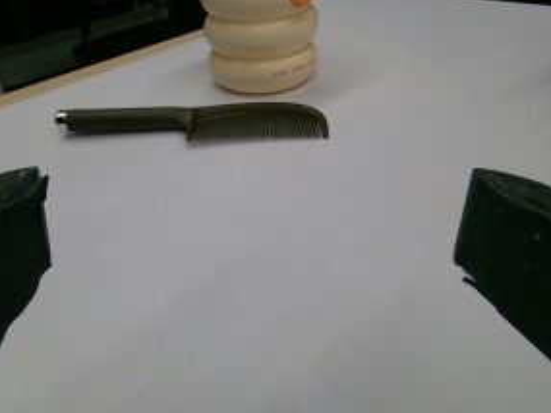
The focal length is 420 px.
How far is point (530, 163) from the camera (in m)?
0.26
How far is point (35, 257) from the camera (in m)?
0.09
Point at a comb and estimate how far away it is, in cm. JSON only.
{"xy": [200, 122], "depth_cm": 32.8}
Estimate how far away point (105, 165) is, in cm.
30.6
